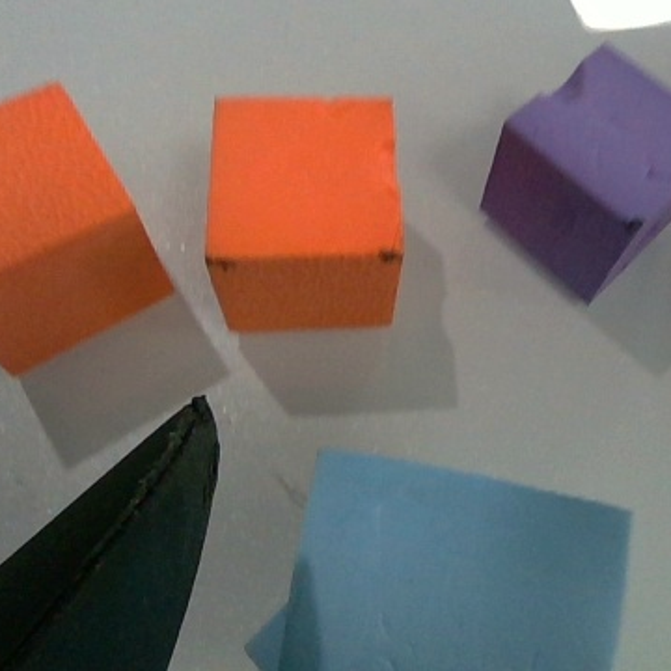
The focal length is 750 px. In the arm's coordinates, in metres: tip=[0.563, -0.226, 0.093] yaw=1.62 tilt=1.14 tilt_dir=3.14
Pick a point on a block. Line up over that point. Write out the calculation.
Block: pixel (21, 232)
Spot straight below the gripper: (449, 478)
Error right in the picture ≈ -0.114 m
Error up in the picture ≈ 0.080 m
Picture right, in the arm's axes = (cos(yaw), sin(yaw)) = (cos(1.62), sin(1.62)) = (-0.049, 0.999)
Picture up, in the arm's axes = (-sin(yaw), cos(yaw)) = (-0.999, -0.049)
Move = error right * picture right + error up * picture up = -0.114 * (-0.049, 0.999) + 0.080 * (-0.999, -0.049) = (-0.074, -0.118) m
Goal = tip + move = (0.563, -0.226) + (-0.074, -0.118) = (0.489, -0.344) m
Distance to move = sqrt((-0.074)^2 + (-0.118)^2) = 0.139 m
Lined up to begin with (within 0.02 m)? 0.139 >= 0.02, so no
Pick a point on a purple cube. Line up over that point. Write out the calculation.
Purple cube: pixel (597, 163)
Spot straight below the gripper: (449, 478)
Error right in the picture ≈ 0.058 m
Error up in the picture ≈ 0.123 m
Picture right, in the arm's axes = (cos(yaw), sin(yaw)) = (cos(1.62), sin(1.62)) = (-0.049, 0.999)
Picture up, in the arm's axes = (-sin(yaw), cos(yaw)) = (-0.999, -0.049)
Move = error right * picture right + error up * picture up = 0.058 * (-0.049, 0.999) + 0.123 * (-0.999, -0.049) = (-0.126, 0.052) m
Goal = tip + move = (0.563, -0.226) + (-0.126, 0.052) = (0.437, -0.174) m
Distance to move = sqrt((-0.126)^2 + 0.052^2) = 0.136 m
Lined up to begin with (within 0.02 m)? 0.136 >= 0.02, so no
